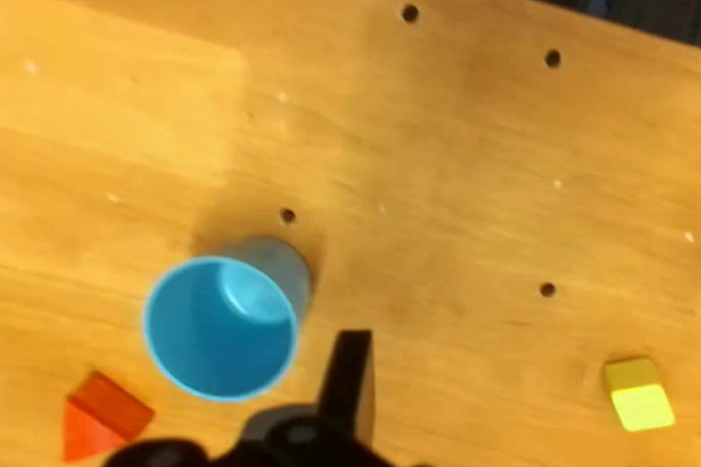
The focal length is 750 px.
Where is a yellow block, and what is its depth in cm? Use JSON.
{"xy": [638, 395], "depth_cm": 44.3}
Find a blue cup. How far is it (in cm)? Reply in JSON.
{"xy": [229, 322], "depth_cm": 45.4}
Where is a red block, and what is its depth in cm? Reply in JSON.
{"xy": [104, 416], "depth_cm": 46.2}
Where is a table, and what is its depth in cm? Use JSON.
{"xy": [454, 185], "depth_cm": 43.6}
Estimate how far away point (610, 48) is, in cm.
40.9
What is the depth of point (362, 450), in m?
0.110
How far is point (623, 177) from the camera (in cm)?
42.9
